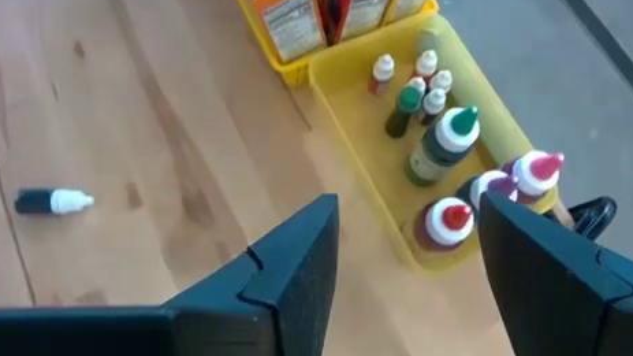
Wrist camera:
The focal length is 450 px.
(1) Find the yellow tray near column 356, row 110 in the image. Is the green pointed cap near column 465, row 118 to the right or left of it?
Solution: right
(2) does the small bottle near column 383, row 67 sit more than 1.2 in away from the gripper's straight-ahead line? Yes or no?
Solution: No
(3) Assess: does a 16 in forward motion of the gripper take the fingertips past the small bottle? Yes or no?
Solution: Yes
